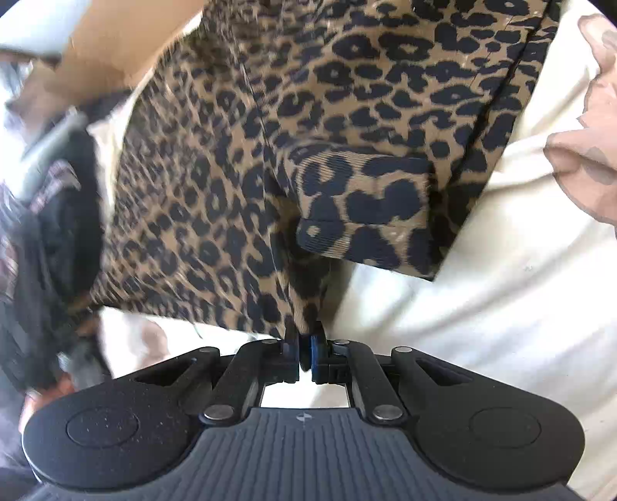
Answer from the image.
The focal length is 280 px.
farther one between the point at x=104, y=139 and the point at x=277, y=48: the point at x=104, y=139
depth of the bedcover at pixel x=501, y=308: 133 mm
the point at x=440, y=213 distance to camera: 146 mm
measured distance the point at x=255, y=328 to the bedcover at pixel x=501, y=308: 170 mm
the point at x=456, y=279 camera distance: 146 mm
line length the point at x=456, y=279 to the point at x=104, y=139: 614 mm
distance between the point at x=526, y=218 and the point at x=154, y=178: 356 mm
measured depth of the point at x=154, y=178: 296 mm
